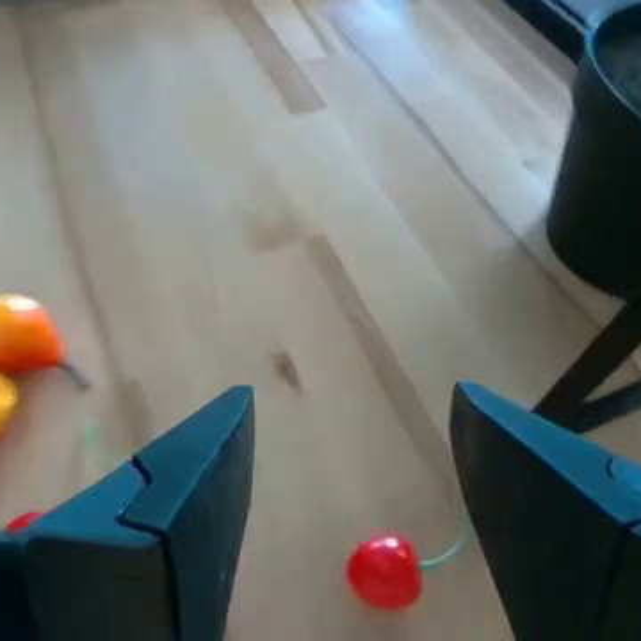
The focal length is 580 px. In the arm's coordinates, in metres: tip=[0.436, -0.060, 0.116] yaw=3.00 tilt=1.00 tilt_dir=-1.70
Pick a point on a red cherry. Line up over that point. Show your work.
Red cherry: pixel (381, 570)
Spot straight below the gripper: (343, 567)
Offset right in the image ≈ 0.011 m
Offset up in the image ≈ -0.002 m
Image right, in the arm's axes = (cos(yaw), sin(yaw)) = (cos(3.00), sin(3.00)) = (-0.990, 0.141)
Image up, in the arm's axes = (-sin(yaw), cos(yaw)) = (-0.141, -0.990)
Move = offset right · image right + offset up · image up = 0.011 · (-0.990, 0.141) + (-0.002) · (-0.141, -0.990) = (-0.011, 0.004) m
New position = tip + move = (0.436, -0.060) + (-0.011, 0.004) = (0.425, -0.056) m
Distance to move = √((-0.011)² + 0.004²) = 0.012 m
Lined up before the move (within 0.02 m)? 0.012 < 0.02, so yes
